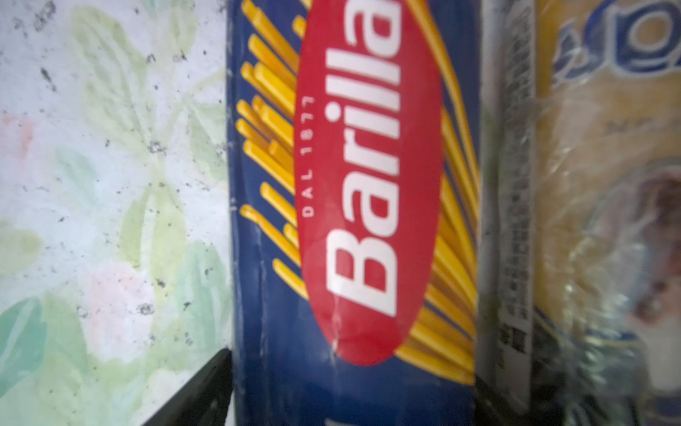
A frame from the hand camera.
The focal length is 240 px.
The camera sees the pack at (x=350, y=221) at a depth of 0.051 metres.
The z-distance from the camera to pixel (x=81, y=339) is 0.099 metres.
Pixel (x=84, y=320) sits 0.098 metres from the camera.
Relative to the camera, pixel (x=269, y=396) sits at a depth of 0.061 metres.
